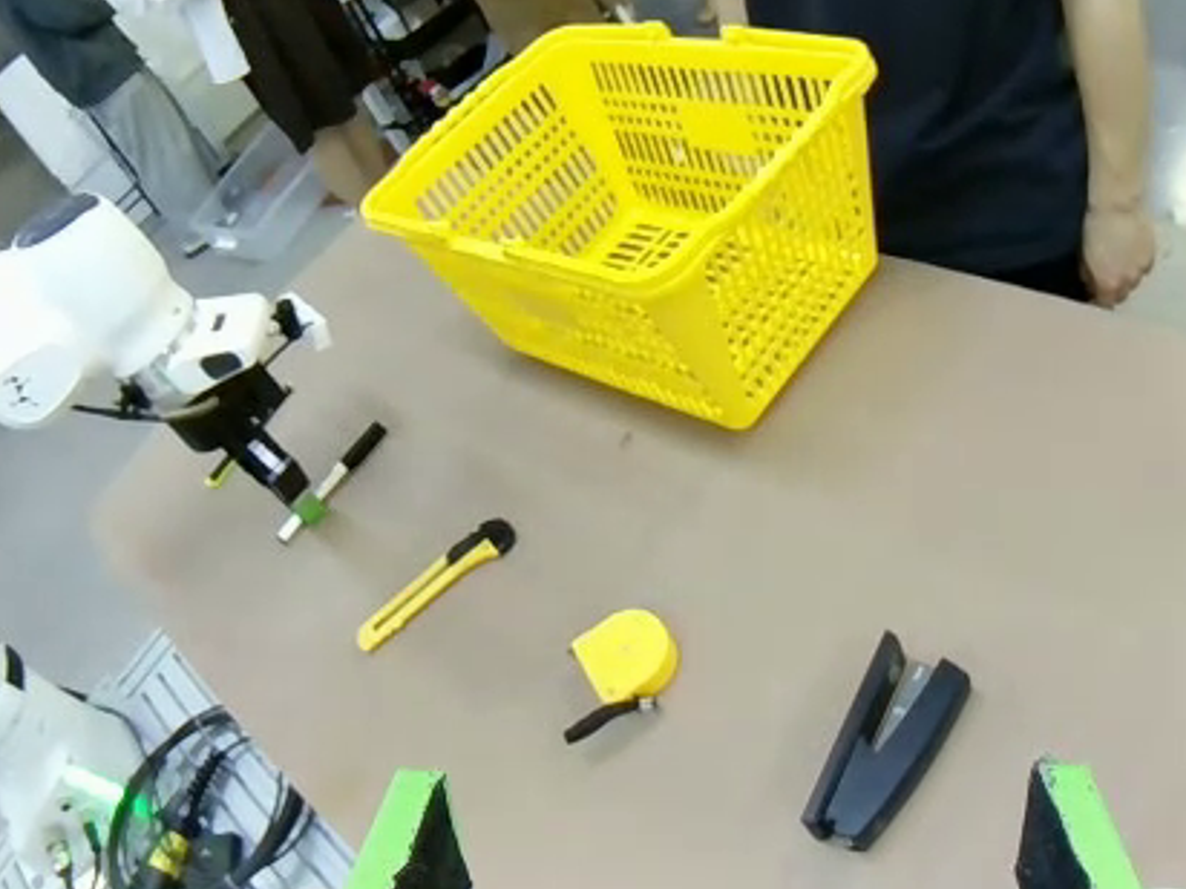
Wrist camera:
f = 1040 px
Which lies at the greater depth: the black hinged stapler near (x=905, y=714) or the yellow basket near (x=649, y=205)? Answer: the yellow basket
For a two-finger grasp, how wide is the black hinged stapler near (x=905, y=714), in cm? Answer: 5.0 centimeters
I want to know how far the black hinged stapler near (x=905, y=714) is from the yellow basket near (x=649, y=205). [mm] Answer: About 573 millimeters, straight-line.
